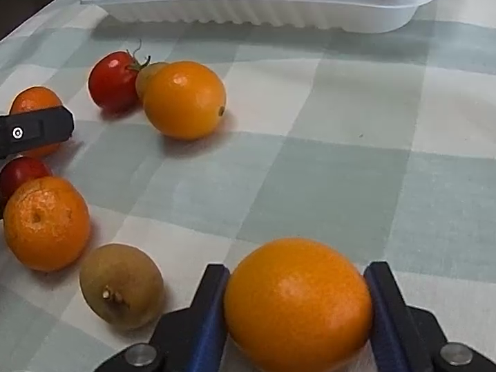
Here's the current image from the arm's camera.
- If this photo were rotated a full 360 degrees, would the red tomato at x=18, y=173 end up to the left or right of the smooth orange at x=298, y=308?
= left
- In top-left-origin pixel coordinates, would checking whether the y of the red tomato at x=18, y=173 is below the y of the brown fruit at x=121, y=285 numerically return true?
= yes
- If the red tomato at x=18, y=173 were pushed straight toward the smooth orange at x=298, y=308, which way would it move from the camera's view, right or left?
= right
